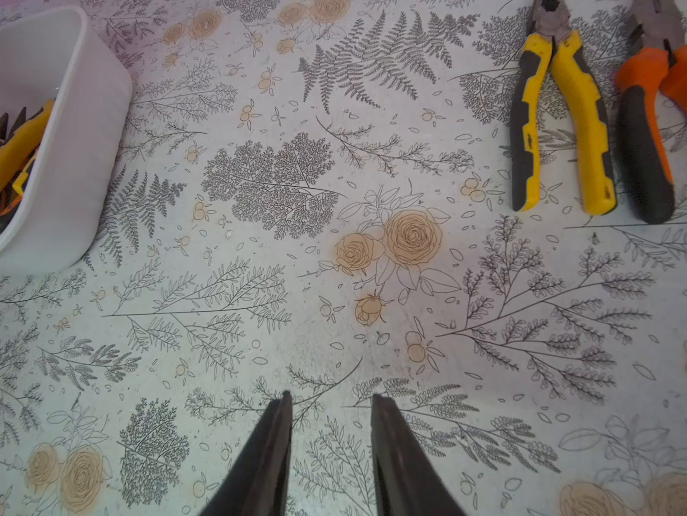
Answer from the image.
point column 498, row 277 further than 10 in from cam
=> no
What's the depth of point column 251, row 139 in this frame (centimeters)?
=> Roughly 25.6 cm from the viewpoint.
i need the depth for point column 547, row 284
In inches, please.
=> 7.2 in, roughly.
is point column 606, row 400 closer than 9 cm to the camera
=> no
